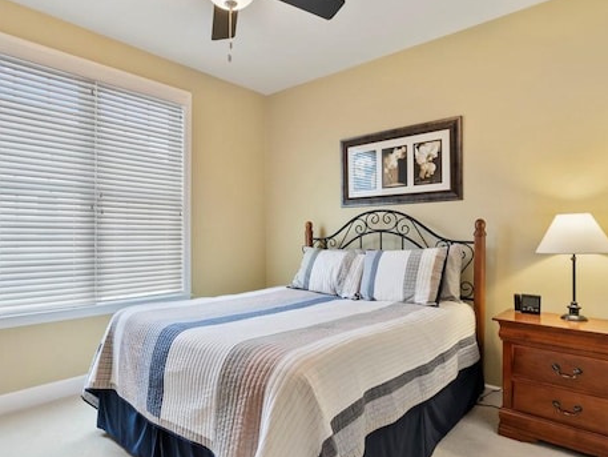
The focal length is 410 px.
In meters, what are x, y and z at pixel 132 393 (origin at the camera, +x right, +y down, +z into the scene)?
(-0.88, 0.85, 2.01)

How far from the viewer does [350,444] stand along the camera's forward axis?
1.59m

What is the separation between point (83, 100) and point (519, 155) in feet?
10.5

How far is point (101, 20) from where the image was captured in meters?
2.89

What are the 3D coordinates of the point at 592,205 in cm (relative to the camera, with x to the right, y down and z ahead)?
(177, -14, 264)

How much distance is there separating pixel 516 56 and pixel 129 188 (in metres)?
3.06

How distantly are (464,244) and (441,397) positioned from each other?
121cm

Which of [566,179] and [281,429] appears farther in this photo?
[566,179]

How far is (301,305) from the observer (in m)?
2.63

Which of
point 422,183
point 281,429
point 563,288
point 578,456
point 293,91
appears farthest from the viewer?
point 293,91

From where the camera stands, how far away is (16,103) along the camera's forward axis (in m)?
2.63

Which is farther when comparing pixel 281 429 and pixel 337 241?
pixel 337 241

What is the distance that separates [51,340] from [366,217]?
8.88 ft

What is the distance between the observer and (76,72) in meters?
2.92

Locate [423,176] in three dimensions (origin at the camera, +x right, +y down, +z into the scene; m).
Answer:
(0.95, -0.42, 3.35)

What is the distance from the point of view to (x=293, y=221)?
14.0ft

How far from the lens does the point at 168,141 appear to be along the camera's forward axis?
3.58m

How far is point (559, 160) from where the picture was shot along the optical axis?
277 cm

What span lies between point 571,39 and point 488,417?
2.49 meters

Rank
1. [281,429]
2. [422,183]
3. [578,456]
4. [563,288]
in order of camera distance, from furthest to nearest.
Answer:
[422,183] → [563,288] → [578,456] → [281,429]

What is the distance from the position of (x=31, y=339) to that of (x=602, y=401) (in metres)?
3.48

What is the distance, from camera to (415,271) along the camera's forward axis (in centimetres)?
280
